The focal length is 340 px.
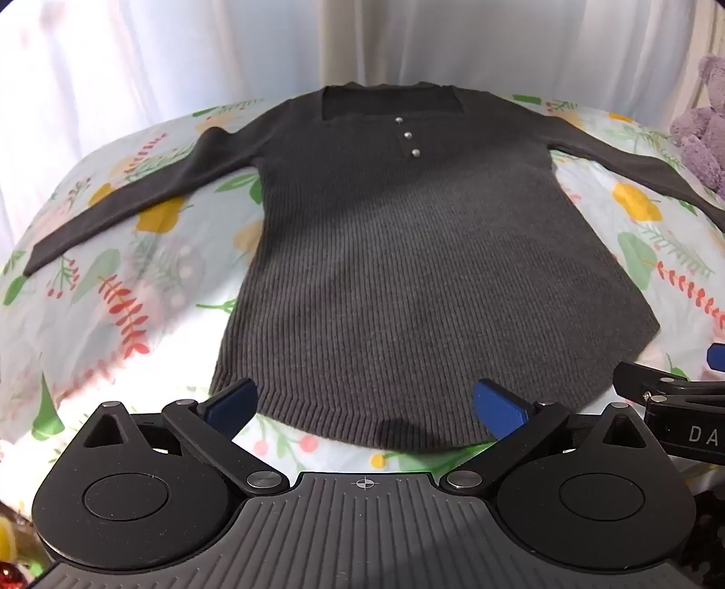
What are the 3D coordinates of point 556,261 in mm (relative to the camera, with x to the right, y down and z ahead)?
(175, -34, 271)

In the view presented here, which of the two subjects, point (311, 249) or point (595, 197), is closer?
point (311, 249)

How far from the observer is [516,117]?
0.436 metres

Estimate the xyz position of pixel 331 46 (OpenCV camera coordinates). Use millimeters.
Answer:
(-56, -439, 467)

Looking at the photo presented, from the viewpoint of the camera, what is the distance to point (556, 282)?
26.2 centimetres

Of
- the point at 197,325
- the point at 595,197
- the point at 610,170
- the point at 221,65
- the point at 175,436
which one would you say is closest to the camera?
the point at 175,436

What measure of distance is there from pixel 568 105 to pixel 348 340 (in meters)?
0.620

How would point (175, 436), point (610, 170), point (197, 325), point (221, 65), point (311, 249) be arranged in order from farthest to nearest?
point (221, 65), point (610, 170), point (311, 249), point (197, 325), point (175, 436)

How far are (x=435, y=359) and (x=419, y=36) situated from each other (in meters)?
0.580

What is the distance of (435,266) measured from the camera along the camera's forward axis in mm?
276

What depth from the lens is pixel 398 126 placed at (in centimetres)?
41.7

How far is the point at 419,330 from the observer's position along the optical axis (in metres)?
0.243

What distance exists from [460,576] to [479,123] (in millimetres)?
510

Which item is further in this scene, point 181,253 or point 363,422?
point 181,253

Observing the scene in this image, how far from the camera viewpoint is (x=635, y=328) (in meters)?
0.227

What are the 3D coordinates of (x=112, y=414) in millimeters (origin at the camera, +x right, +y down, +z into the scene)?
(-73, 33, 74)

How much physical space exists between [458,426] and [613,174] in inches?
16.60

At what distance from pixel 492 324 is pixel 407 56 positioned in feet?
1.786

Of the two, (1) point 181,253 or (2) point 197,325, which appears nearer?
(2) point 197,325

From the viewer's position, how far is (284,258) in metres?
0.290

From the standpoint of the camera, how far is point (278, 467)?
19.4cm

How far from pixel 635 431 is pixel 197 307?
0.304 m

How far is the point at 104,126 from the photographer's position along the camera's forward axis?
519 mm
